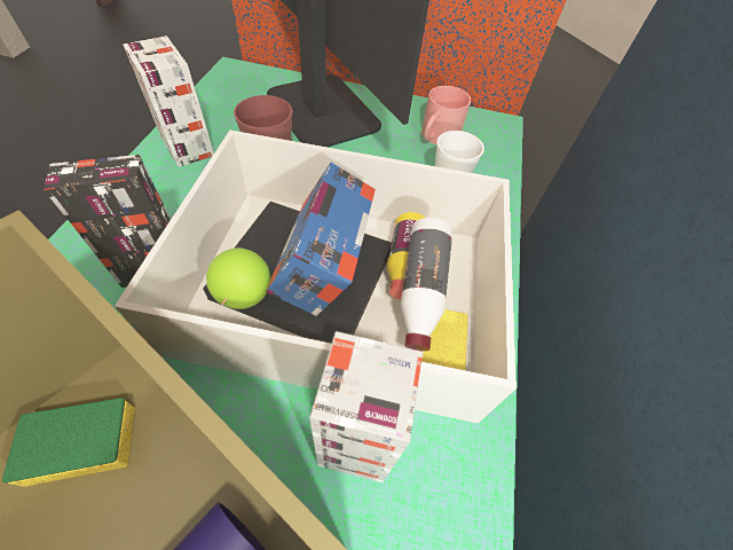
The z-distance from the camera to the spot at pixel (73, 99) is one thousand nine hundred eighty-two millimetres.
Going straight from the box located at (323, 242) to the spot at pixel (73, 99) covers two thousand two hundred sixty-one millimetres.
Of the box located at (323, 242) and the mug located at (442, 115), the one with the larger depth is the mug.
